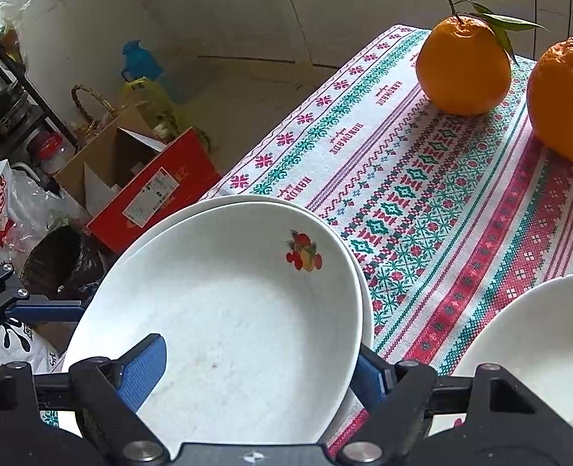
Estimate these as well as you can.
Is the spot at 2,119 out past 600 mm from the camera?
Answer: Yes
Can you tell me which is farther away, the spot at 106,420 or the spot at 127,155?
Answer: The spot at 127,155, it's more distant.
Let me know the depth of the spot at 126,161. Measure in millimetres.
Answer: 977 mm, roughly.
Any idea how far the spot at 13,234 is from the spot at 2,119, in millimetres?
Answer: ~495 mm
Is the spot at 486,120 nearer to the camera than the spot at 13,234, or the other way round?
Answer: That would be the spot at 486,120.
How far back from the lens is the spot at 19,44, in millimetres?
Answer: About 860 mm from the camera.
